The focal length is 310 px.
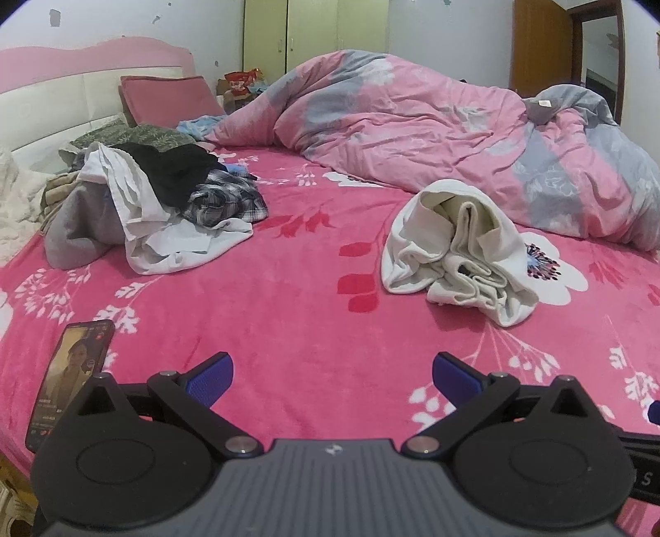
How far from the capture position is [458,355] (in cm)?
26.4

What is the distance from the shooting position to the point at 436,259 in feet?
1.097

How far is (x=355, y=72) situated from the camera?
0.760 metres

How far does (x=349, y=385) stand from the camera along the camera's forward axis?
0.773 feet

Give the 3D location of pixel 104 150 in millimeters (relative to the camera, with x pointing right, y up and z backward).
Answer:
(-347, 201, -339)

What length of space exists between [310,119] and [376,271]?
656 mm

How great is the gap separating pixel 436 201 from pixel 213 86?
1909 mm

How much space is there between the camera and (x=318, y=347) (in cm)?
27.0

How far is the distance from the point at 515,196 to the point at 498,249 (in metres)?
0.333

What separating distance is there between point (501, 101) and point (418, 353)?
2.853 ft

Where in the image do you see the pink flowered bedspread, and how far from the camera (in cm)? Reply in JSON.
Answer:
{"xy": [289, 314], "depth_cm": 30.7}

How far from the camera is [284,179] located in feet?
2.251

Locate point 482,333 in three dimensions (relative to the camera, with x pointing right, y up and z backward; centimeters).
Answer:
(15.6, -5.3, -28.8)

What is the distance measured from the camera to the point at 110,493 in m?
0.035

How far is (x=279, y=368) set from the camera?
0.247 metres

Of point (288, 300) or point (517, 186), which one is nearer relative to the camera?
point (288, 300)

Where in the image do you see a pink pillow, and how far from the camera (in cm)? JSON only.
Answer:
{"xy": [165, 99], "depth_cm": 97.2}

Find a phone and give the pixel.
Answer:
(68,376)

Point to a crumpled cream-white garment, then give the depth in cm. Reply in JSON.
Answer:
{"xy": [458, 252], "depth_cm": 32.6}

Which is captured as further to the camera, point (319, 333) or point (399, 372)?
point (319, 333)

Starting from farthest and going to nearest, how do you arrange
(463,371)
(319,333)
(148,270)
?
(148,270), (319,333), (463,371)
